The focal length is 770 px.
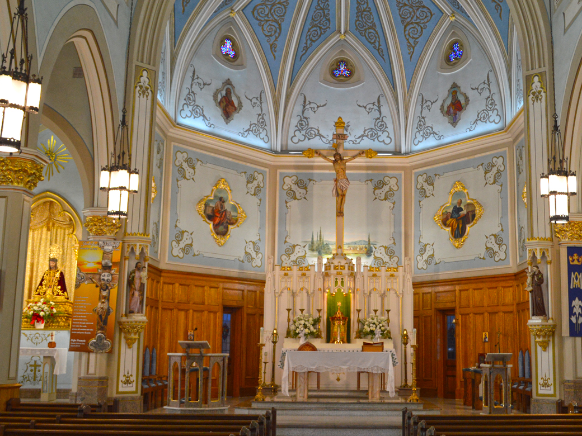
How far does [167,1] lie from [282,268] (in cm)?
663

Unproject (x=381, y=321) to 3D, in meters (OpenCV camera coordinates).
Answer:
(2.04, 2.33, 17.23)

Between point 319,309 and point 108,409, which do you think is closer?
point 108,409

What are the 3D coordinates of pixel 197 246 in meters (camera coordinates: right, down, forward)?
(-2.17, 0.66, 18.36)

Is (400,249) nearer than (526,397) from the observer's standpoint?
No

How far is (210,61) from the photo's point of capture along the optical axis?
63.1ft

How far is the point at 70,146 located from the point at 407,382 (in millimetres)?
8791

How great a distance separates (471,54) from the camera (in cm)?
1880

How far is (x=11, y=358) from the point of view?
955cm

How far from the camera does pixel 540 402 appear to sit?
1289 cm

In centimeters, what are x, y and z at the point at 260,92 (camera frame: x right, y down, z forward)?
(-77, -325, 2016)

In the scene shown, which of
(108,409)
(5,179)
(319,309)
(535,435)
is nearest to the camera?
(535,435)

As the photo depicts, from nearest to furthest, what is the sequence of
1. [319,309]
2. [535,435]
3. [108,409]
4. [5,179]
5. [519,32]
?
[535,435] → [5,179] → [108,409] → [519,32] → [319,309]

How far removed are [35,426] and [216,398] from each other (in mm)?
11706

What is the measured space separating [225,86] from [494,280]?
8177mm

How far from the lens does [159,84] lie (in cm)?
1790

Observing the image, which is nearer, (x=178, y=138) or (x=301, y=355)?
(x=301, y=355)

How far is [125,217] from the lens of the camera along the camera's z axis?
12392 mm

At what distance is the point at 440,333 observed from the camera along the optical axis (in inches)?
723

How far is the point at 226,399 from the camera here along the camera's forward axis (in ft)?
56.6

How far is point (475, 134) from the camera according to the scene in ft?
60.9

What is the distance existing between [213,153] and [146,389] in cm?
651

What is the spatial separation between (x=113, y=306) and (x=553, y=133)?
8098 millimetres
